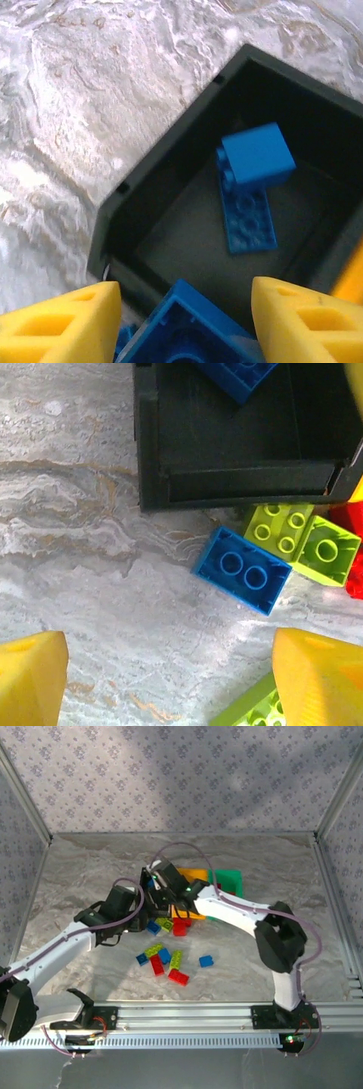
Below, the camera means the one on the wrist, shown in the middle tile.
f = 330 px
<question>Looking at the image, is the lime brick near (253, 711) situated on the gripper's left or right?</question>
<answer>right</answer>
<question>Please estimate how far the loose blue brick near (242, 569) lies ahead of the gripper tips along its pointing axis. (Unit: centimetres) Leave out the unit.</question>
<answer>9.5</answer>
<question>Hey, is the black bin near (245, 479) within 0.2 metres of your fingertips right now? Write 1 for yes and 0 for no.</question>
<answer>1</answer>
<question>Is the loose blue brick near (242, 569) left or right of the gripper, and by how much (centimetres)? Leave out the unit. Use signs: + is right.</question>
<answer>+4.4</answer>
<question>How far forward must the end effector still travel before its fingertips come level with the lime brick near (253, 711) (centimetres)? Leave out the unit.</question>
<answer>5.1</answer>
